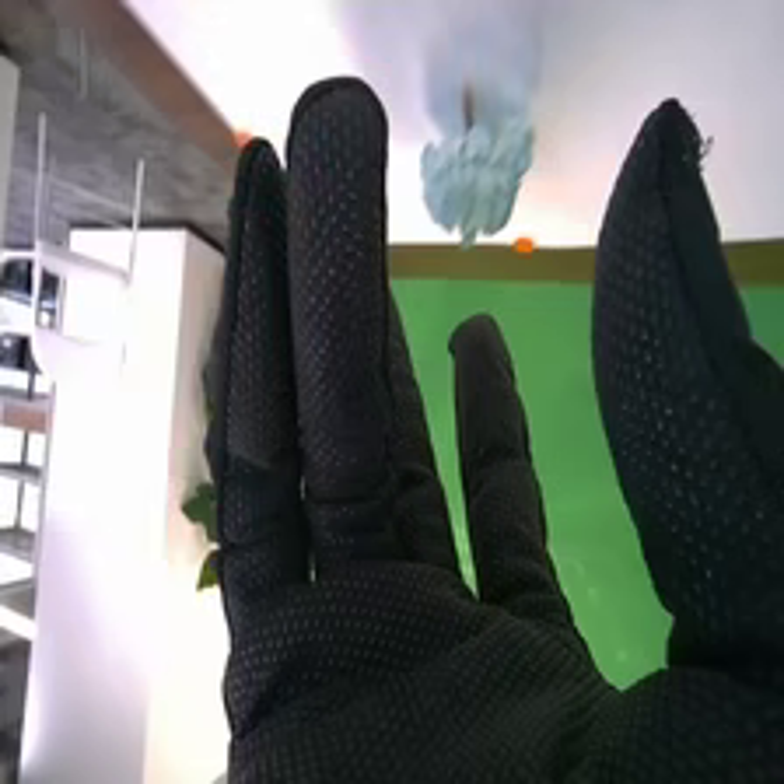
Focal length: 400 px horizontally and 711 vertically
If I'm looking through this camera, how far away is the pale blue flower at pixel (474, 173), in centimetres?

The depth is 14.6 centimetres.

